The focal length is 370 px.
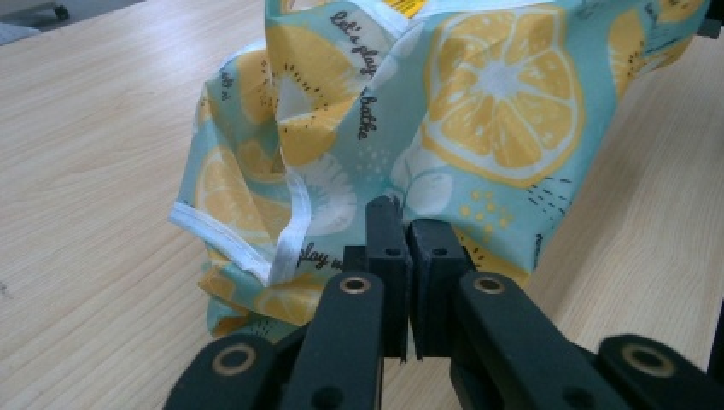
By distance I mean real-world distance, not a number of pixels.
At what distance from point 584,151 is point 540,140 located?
0.01m

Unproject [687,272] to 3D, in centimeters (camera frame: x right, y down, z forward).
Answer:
(18.4, 3.8, 20.7)

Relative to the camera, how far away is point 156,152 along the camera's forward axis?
0.27 meters

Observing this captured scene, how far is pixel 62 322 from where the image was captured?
185 millimetres

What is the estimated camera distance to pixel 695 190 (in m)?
0.25

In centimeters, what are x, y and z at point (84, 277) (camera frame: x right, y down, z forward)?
(-15.2, 4.0, 20.2)

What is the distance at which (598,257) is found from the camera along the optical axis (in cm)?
21.3

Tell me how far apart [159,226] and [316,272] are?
139 mm

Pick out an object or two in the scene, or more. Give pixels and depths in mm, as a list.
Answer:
- white hem (253, 262): 147 mm

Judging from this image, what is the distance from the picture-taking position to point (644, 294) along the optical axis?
0.648ft

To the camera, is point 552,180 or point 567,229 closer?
point 552,180

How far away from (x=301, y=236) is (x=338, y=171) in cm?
3.0

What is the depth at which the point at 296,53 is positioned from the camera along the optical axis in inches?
5.11

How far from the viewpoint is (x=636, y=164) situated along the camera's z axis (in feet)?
0.86

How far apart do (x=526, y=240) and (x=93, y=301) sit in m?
0.21

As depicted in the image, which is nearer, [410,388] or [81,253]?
[410,388]

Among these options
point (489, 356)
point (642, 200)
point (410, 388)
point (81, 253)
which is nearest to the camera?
point (489, 356)

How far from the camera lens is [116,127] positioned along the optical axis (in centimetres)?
28.6
